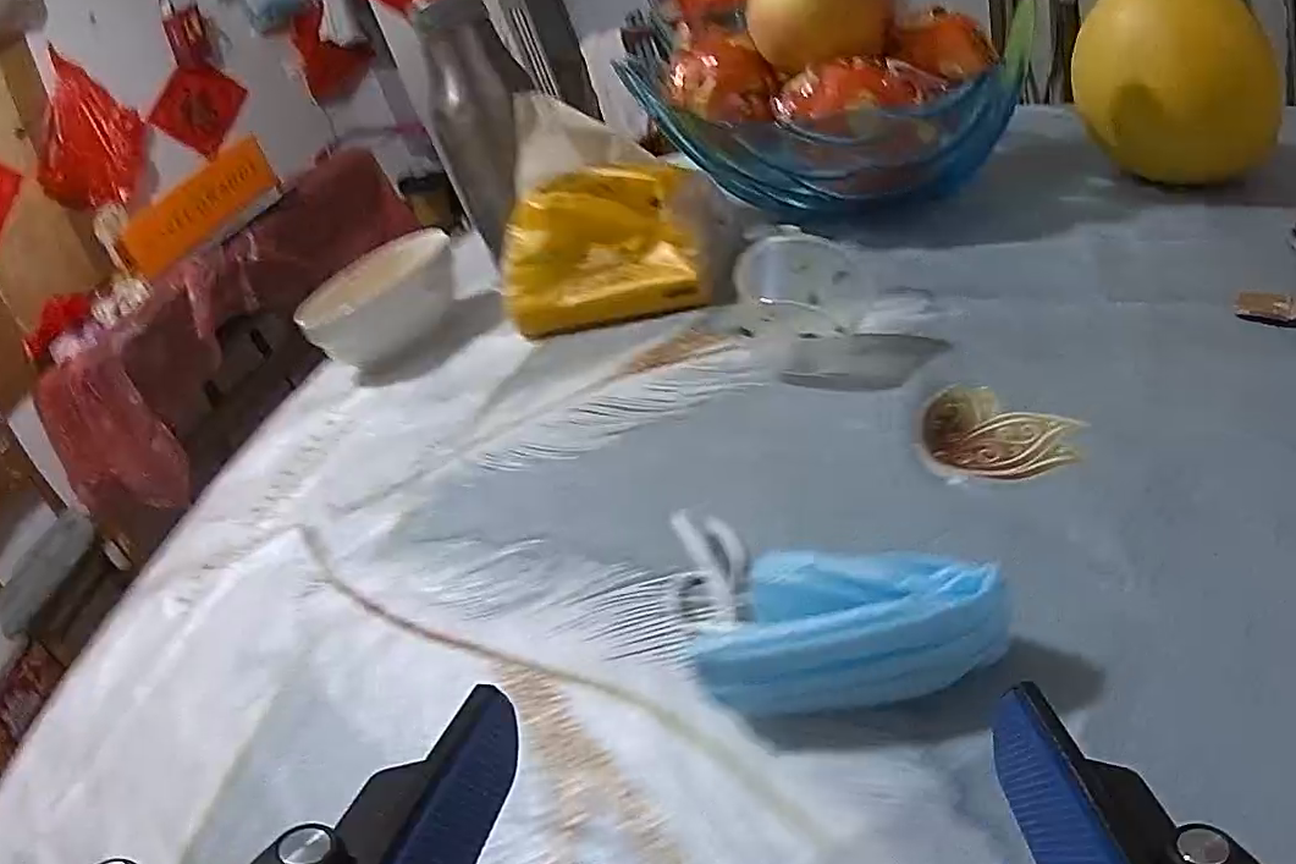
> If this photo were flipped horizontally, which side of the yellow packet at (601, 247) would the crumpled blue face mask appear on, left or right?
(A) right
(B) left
B
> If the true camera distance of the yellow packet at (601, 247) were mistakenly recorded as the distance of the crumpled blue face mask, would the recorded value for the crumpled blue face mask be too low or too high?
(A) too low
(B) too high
B
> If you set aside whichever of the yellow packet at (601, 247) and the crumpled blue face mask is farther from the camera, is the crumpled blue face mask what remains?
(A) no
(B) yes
B
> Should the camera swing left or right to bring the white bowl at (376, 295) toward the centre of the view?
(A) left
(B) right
A
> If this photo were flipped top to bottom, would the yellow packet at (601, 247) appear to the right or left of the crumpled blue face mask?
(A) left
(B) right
A
